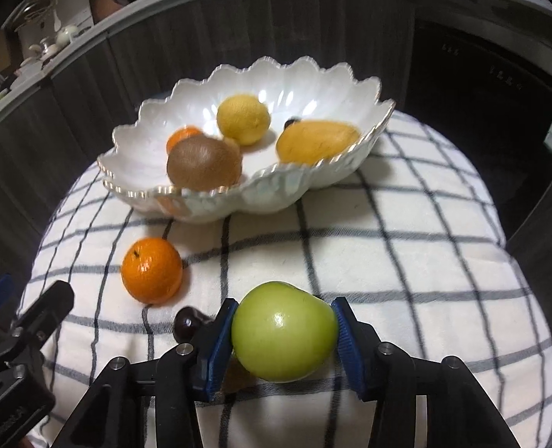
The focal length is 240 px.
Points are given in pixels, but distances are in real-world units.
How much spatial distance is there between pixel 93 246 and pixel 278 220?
19.8 centimetres

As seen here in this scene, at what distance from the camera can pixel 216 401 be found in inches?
4.22

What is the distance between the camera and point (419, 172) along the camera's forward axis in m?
0.207

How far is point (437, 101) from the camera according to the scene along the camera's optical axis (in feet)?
1.630

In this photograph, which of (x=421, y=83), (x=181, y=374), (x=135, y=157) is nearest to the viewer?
(x=181, y=374)

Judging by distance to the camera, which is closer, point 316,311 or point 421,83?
point 316,311

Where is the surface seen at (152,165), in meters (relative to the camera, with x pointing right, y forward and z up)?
(-0.138, 0.236, 0.067)

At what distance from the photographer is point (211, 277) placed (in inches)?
6.45

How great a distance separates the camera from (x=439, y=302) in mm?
125

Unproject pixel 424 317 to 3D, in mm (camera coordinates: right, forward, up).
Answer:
(95, 122, -59)

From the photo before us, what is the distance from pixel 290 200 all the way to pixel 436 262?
117 mm

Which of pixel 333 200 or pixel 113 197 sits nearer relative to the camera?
pixel 333 200

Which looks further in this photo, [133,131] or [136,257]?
[133,131]

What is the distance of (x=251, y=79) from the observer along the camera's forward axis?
298 mm

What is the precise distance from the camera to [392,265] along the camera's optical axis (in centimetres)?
15.0

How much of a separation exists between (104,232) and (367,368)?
26.3 centimetres

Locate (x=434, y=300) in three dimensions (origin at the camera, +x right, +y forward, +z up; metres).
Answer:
(0.106, 0.127, -0.050)

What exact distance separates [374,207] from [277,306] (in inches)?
5.24

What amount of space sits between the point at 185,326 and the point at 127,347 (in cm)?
6.7

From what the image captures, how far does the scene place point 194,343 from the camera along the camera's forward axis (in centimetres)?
7.7

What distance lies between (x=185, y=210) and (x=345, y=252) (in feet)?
0.364

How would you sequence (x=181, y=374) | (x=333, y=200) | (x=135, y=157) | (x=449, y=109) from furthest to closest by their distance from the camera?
(x=449, y=109), (x=135, y=157), (x=333, y=200), (x=181, y=374)

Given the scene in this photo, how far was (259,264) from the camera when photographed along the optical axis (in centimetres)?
16.5
